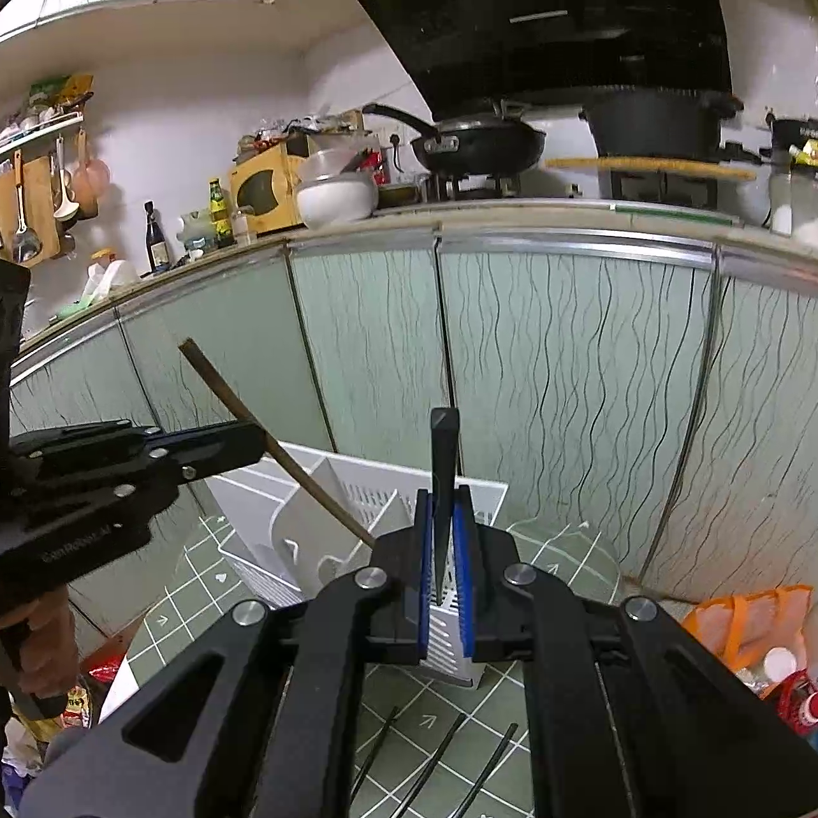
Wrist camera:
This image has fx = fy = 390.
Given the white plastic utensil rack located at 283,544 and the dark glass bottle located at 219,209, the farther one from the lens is the dark glass bottle.
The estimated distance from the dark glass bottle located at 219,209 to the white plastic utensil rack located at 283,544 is 1.335 m.
